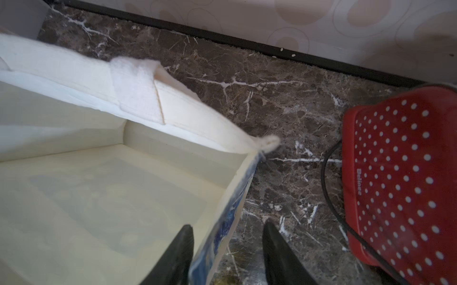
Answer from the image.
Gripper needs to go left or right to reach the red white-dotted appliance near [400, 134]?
right
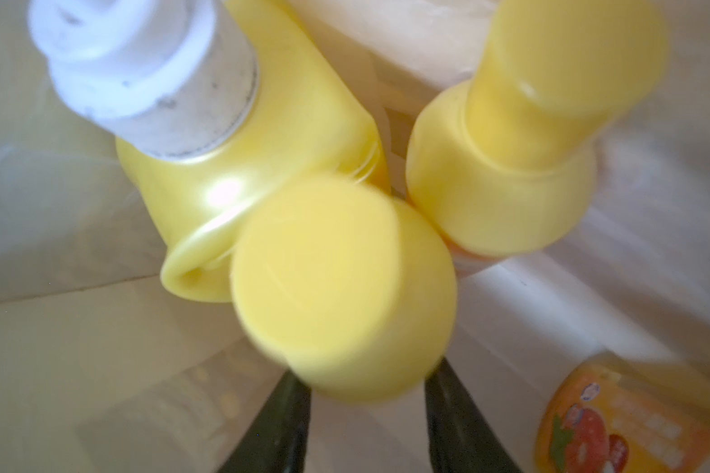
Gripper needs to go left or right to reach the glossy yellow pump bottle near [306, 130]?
left
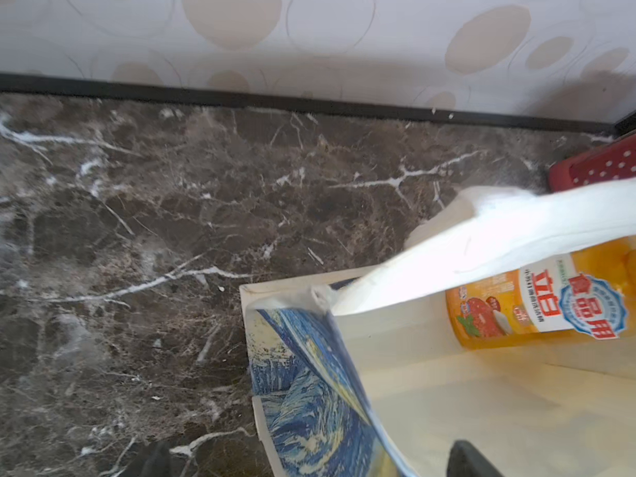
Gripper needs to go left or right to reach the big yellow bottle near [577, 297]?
right
